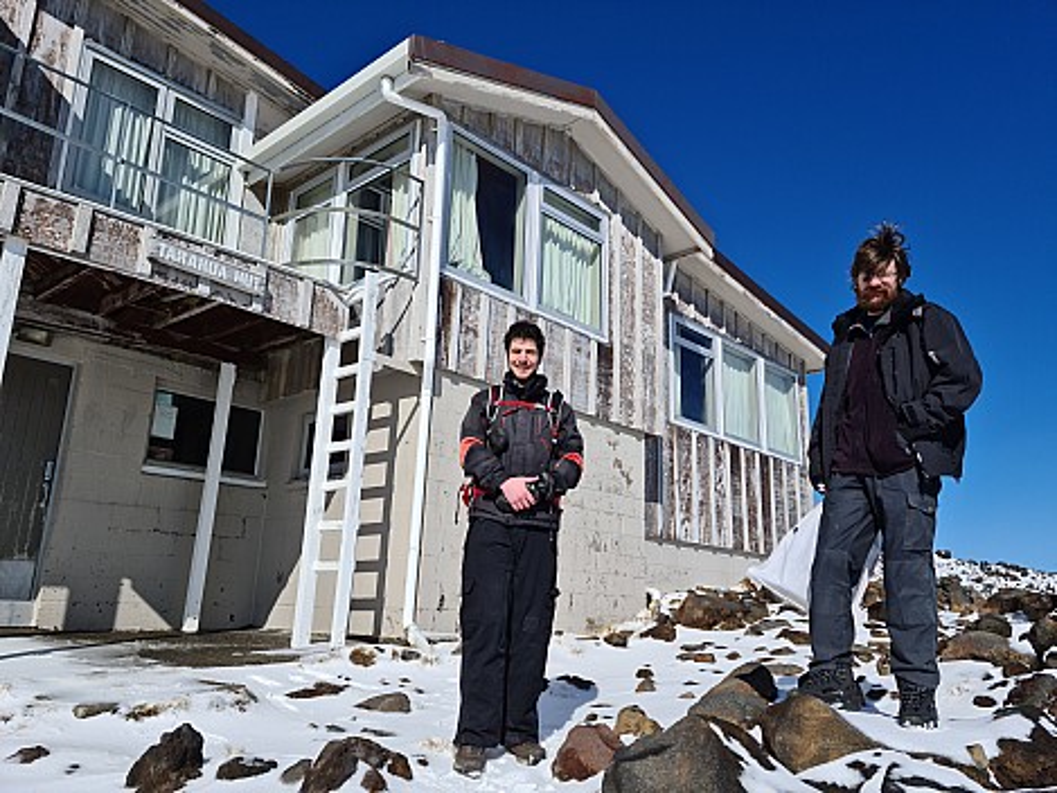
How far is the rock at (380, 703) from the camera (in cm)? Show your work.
Opposite edges: (356, 705), (411, 706)
True size ≈ 28.4 cm
Size in the image = √((411 - 356)² + (706 - 705)²) = 55 px
Focal length ≈ 830 px
Depth = focal length · true size / size in the image = 830 · 28.4 / 55 = 428.6 cm
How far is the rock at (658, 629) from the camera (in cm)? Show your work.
Opposite edges: (640, 633), (676, 633)
True size ≈ 31.5 cm
Size in the image = 676 - 640 = 36 px
Depth = focal length · true size / size in the image = 830 · 31.5 / 36 = 726.2 cm
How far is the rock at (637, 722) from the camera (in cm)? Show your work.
Opposite edges: (613, 729), (661, 729)
True size ≈ 21.5 cm
Size in the image = 661 - 613 = 48 px
Depth = focal length · true size / size in the image = 830 · 21.5 / 48 = 371.8 cm
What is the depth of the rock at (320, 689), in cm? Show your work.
Opposite edges: (285, 694), (348, 686)
True size ≈ 34.4 cm
Size in the image = √((348 - 285)² + (694 - 686)²) = 64 px
Depth = focal length · true size / size in the image = 830 · 34.4 / 64 = 446.1 cm
